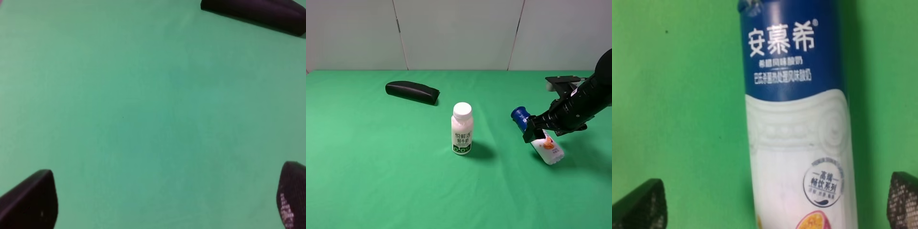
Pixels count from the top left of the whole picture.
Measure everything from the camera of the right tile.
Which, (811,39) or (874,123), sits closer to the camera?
(811,39)

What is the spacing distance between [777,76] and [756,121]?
24 mm

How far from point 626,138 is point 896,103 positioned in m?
0.157

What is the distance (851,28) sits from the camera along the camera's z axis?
15.8cm

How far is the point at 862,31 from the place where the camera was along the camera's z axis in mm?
158

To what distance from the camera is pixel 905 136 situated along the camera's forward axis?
0.533 ft

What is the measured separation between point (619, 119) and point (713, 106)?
5.8 centimetres

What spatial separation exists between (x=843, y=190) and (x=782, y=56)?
6.3cm

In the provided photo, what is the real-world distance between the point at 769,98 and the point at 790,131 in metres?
0.017

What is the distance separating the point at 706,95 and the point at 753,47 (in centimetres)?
5.6

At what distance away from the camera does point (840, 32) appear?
0.126 meters

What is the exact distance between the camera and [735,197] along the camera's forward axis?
0.574ft

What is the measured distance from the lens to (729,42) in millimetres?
165

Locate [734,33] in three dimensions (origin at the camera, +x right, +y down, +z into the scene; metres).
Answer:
(-0.018, -0.046, 0.164)

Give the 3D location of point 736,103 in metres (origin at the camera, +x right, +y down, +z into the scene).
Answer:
(-0.017, -0.007, 0.169)

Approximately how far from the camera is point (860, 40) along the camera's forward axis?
15.9cm

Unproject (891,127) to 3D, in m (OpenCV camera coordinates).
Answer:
(0.069, 0.007, 0.163)

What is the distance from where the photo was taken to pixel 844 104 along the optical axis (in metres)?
0.126

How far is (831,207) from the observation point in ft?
0.407

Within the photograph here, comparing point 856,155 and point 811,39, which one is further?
point 856,155
